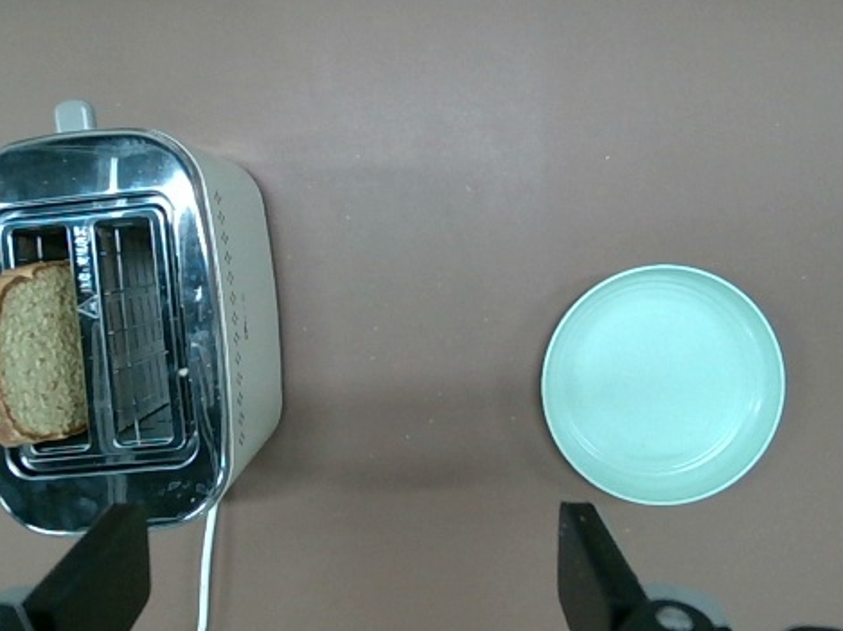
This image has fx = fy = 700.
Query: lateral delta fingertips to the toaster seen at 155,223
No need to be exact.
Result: Should be 0.14 meters left.
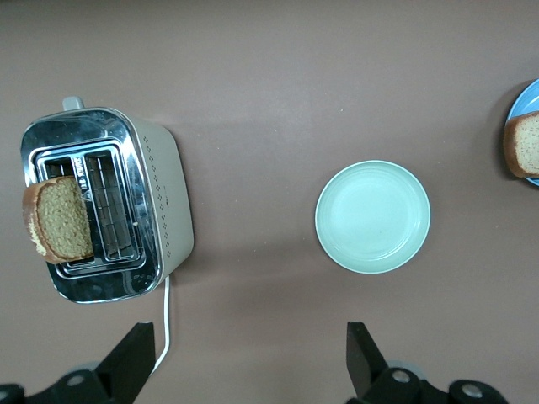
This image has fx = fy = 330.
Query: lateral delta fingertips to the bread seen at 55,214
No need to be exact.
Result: Should be 0.25 meters left.
